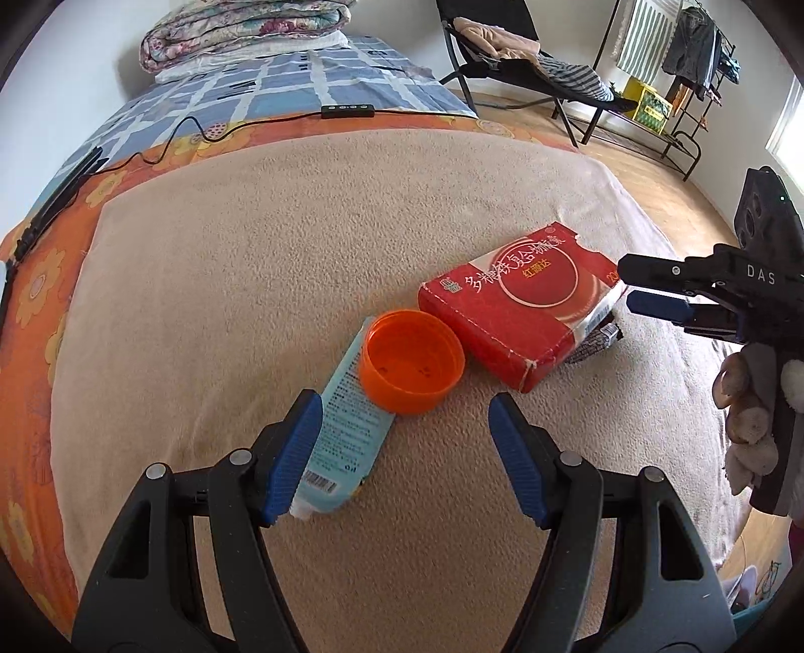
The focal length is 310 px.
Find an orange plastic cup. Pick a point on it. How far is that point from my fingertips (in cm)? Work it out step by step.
Where the fingertips would meet: pixel (402, 397), depth ≈ 13.1 cm
Orange plastic cup: pixel (411, 356), depth ≈ 14.4 cm
Ahead = object depth − fingertip depth = 14.4 − 13.1 = 1.3 cm
Right of the fingertips ≈ 0.4 cm
Down from the fingertips ≈ -1.6 cm
Distance = √(ahead² + right² + down²) = √(1.3² + 0.4² + (-1.6)²) = 2.1 cm
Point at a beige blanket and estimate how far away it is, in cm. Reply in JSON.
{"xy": [230, 280], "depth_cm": 17.0}
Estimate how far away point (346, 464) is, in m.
0.119
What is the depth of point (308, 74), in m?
0.513
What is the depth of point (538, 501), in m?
0.063
